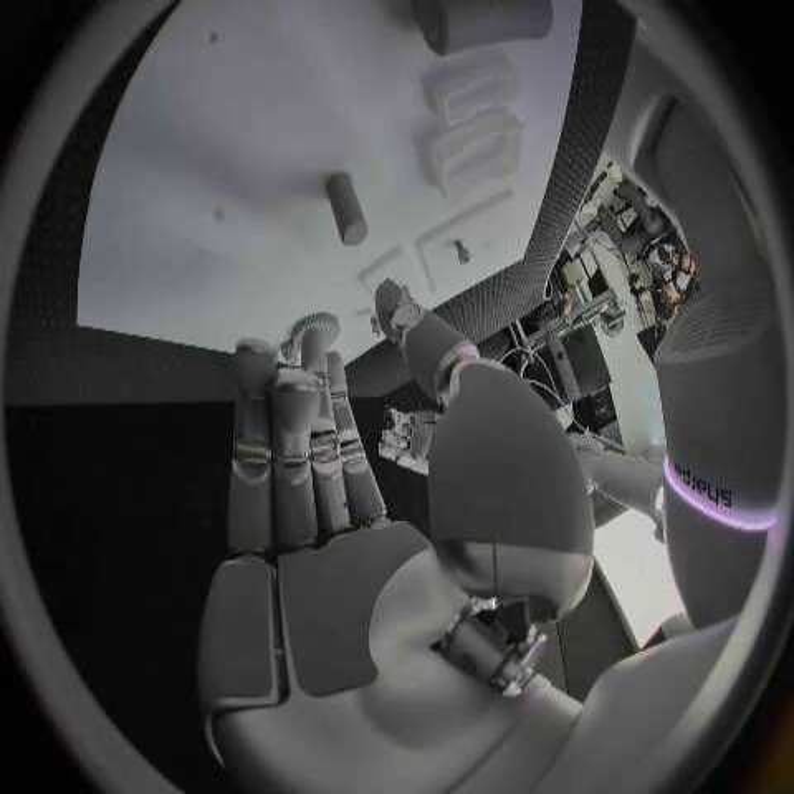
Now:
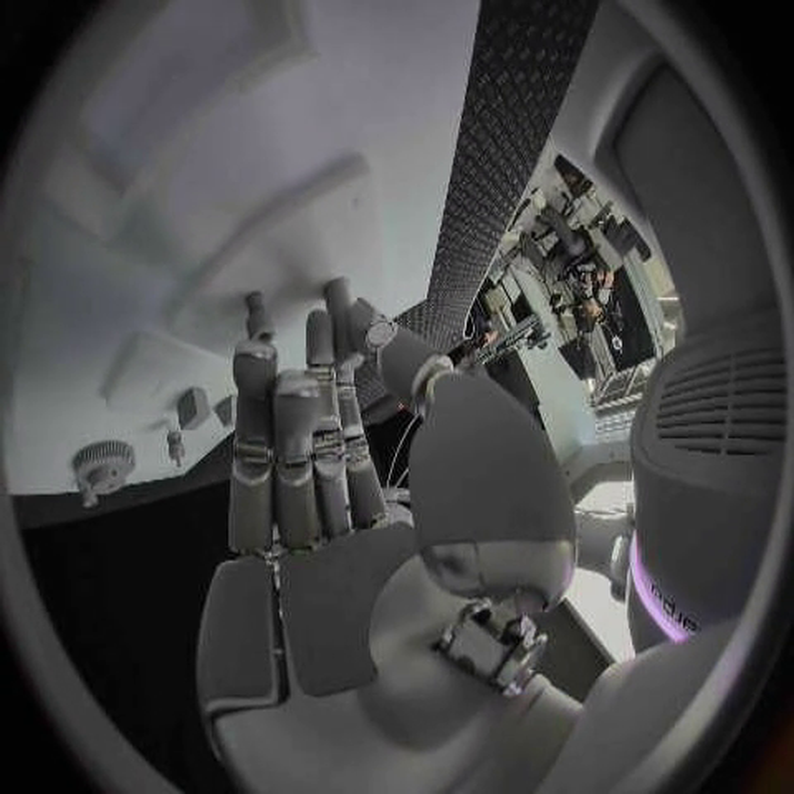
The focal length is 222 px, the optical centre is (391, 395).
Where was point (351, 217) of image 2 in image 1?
[502, 212]
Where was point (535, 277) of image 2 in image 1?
[614, 253]
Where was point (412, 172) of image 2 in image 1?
[528, 194]
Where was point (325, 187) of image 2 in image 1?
[497, 201]
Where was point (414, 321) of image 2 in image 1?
[512, 275]
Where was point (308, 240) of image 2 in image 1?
[485, 220]
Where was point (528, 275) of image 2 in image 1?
[607, 251]
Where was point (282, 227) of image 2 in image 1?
[479, 214]
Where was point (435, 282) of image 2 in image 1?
[531, 243]
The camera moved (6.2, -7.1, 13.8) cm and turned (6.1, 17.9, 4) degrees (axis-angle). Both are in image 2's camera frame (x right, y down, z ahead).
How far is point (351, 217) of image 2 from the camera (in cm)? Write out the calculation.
In image 1: (502, 212)
Lens distortion: too large to triangulate
Estimated depth ≈ 9.4 cm
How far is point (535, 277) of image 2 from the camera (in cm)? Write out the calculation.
In image 1: (614, 253)
Lens distortion: too large to triangulate
Estimated depth ≈ 252.4 cm
